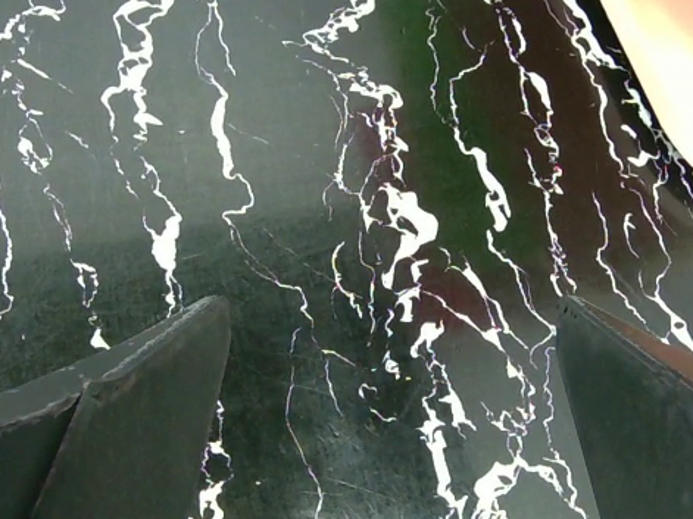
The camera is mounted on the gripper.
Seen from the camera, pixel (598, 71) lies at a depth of 37 cm.
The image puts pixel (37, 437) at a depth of 8 cm.
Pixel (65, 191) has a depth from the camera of 29 cm.
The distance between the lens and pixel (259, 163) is 31 cm.
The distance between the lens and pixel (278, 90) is 32 cm.
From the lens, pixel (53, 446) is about 8 cm away.
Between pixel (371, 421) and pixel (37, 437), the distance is 21 cm.
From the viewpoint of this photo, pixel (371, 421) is 28 cm away.
